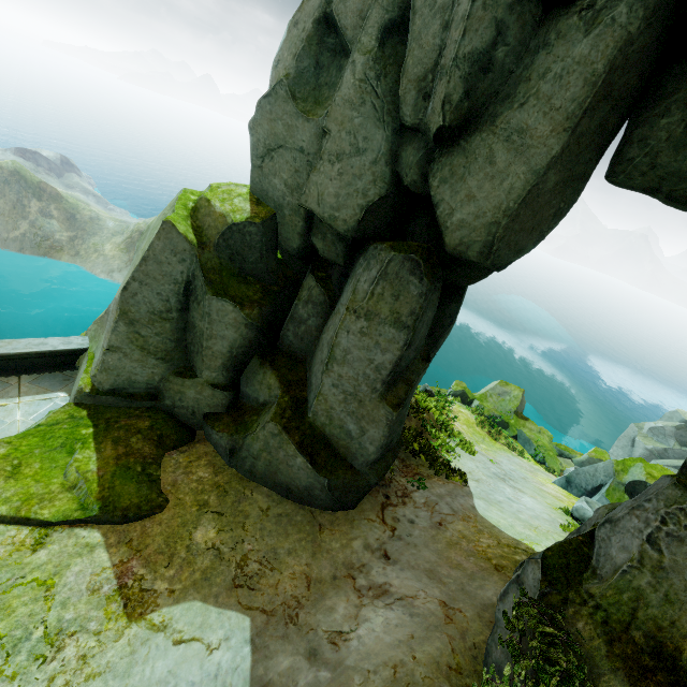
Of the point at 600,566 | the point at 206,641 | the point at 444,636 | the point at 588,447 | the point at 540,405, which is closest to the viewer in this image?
the point at 600,566

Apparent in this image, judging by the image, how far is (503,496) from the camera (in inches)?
438

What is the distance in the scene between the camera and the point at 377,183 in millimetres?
7539

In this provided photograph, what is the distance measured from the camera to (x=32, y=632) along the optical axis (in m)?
5.63

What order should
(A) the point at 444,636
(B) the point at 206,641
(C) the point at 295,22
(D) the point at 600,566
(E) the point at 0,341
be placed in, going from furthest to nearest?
(E) the point at 0,341 > (C) the point at 295,22 > (B) the point at 206,641 > (A) the point at 444,636 > (D) the point at 600,566

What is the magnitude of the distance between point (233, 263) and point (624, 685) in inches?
409

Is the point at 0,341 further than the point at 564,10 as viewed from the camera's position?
Yes

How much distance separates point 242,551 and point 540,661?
5930 millimetres

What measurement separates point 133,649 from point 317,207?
9.30 m

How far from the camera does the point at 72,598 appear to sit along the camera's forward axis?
6.13 metres

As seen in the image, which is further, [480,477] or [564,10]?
[480,477]

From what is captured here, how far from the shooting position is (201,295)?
9141 millimetres

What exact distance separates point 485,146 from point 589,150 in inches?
63.1

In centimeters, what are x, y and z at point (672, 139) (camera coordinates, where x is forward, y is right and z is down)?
(491, 470, -292)

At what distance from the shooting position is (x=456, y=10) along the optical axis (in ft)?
17.4

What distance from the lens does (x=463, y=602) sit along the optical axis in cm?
647

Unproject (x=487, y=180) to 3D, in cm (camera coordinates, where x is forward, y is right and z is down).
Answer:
(613, 258, -290)

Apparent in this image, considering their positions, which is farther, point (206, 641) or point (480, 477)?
point (480, 477)

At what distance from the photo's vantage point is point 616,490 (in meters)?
14.9

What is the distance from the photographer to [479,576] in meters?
7.25

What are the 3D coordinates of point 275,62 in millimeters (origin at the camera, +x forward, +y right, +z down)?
(7934, -1574, -6483)

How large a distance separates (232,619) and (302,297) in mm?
7459

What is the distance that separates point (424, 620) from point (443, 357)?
6484 centimetres
